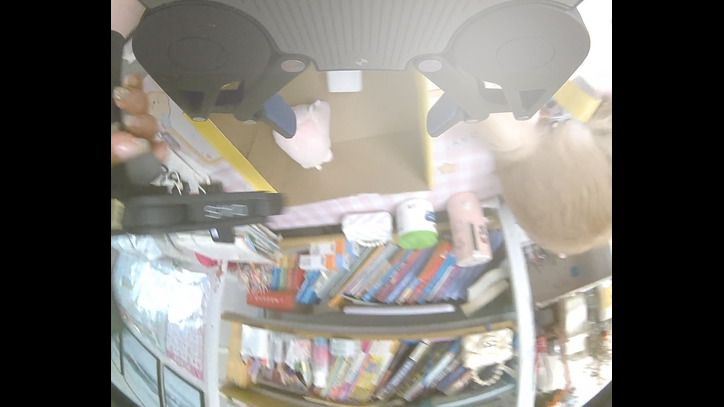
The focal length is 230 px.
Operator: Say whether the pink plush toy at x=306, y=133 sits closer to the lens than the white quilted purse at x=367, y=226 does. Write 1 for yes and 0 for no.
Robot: 1
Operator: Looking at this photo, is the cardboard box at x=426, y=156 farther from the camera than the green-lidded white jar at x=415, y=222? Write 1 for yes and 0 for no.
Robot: 0
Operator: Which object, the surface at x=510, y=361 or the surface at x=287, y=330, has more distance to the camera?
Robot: surface at x=287, y=330
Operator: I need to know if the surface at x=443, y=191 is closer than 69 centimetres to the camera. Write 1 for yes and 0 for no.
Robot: 1
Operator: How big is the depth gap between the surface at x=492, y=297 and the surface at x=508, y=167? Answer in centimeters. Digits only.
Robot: 11.8
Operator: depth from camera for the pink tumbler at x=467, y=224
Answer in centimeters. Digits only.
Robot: 48.5
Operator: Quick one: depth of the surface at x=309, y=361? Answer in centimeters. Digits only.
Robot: 54.1
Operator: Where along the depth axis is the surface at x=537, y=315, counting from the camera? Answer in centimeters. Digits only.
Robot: 45.4
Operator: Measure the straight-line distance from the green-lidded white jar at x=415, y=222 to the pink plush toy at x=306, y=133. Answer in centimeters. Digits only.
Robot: 33.3
